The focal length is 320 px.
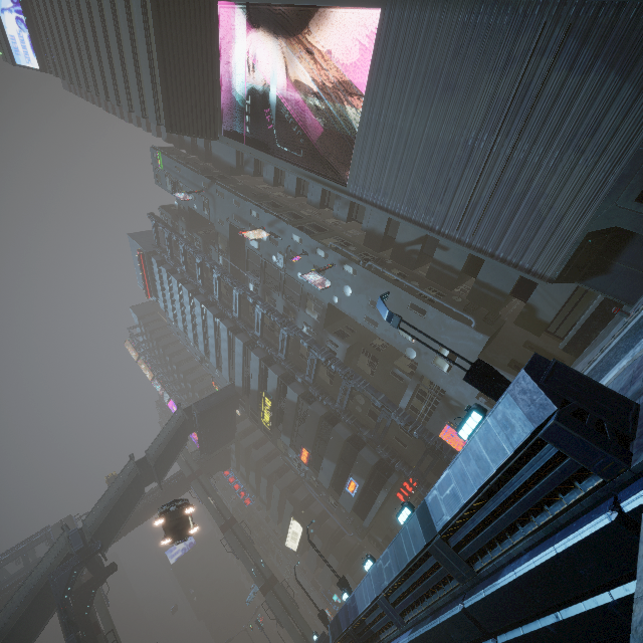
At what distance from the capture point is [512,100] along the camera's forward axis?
13.0 meters

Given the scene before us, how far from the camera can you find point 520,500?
6.82m

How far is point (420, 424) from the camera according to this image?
22859mm

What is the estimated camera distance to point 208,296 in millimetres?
38812

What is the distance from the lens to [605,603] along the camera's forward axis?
5820mm

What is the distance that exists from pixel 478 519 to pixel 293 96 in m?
46.9

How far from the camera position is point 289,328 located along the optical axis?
29.0 meters

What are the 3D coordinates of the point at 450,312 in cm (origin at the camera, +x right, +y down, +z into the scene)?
(813, -54, 2023)

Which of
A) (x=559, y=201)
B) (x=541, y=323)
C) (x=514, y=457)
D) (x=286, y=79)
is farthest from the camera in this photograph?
(x=286, y=79)

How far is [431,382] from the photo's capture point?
2383cm

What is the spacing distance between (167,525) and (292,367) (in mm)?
16048

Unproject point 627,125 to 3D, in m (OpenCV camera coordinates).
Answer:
(10.52, -6.75, 11.05)

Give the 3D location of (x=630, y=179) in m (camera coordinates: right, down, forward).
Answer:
(11.01, -5.06, 11.45)

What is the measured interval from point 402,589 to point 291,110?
47726mm

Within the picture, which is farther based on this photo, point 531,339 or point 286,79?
point 286,79

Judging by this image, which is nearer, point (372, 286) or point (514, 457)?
point (514, 457)

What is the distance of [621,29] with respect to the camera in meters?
10.4

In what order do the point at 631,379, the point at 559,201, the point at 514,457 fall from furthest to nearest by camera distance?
1. the point at 559,201
2. the point at 631,379
3. the point at 514,457

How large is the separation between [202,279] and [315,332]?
18019 mm

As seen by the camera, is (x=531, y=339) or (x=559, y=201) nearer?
(x=559, y=201)

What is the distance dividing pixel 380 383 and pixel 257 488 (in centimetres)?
3977

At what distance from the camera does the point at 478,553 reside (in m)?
8.38

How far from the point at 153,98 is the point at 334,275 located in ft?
70.4
